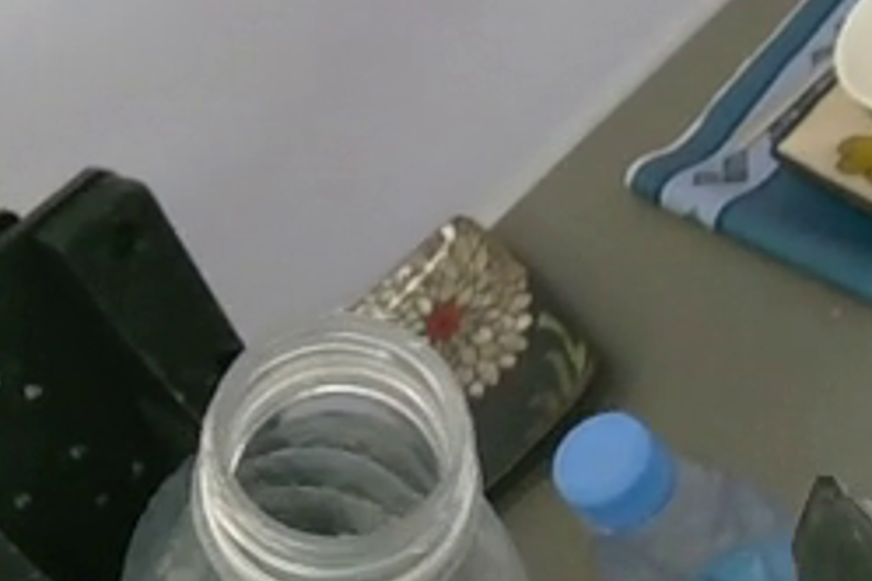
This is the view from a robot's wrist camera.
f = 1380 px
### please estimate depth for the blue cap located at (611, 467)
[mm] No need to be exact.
406

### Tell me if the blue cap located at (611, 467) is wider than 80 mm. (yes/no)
No.

